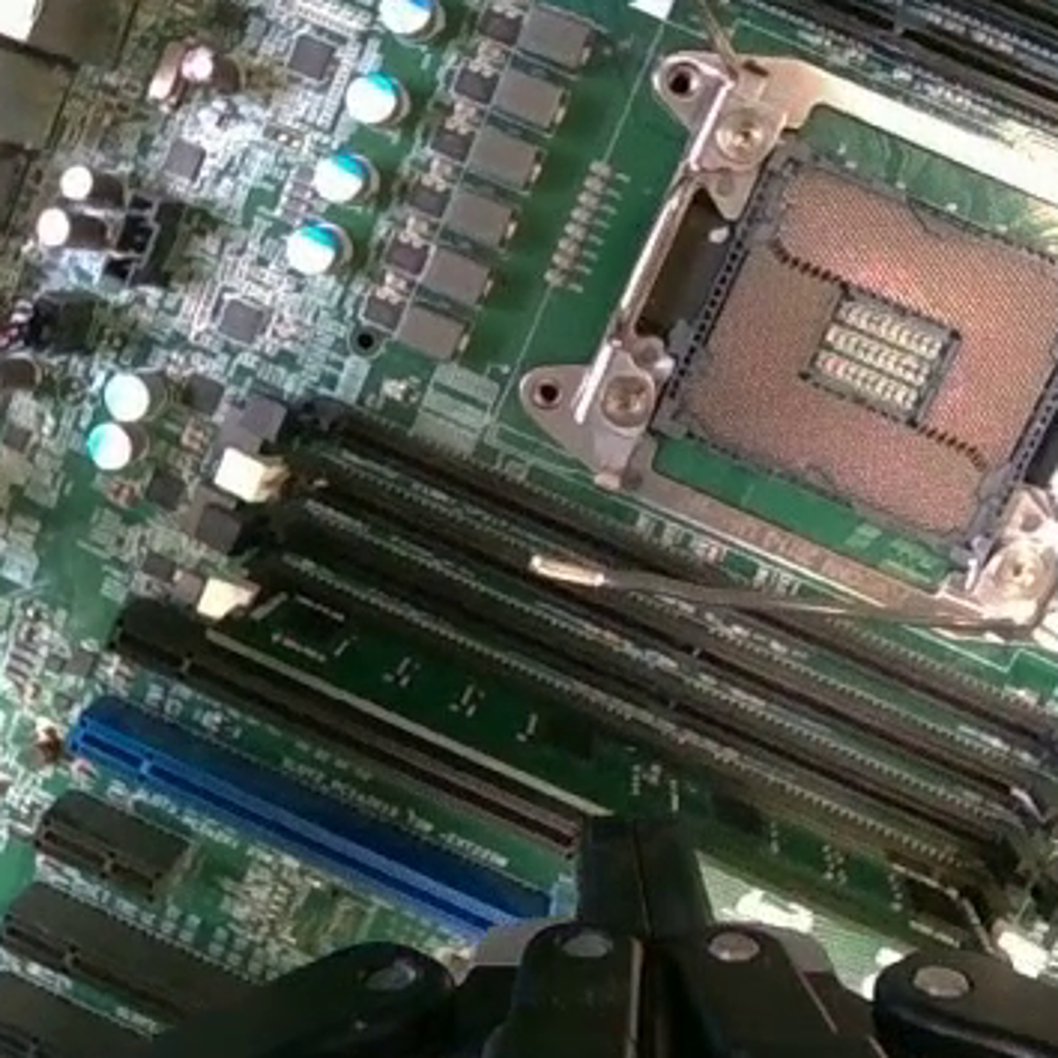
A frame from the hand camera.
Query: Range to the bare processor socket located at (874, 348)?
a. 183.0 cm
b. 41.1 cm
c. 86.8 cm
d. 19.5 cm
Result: d. 19.5 cm
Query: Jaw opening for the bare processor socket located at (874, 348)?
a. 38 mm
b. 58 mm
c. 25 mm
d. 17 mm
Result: b. 58 mm
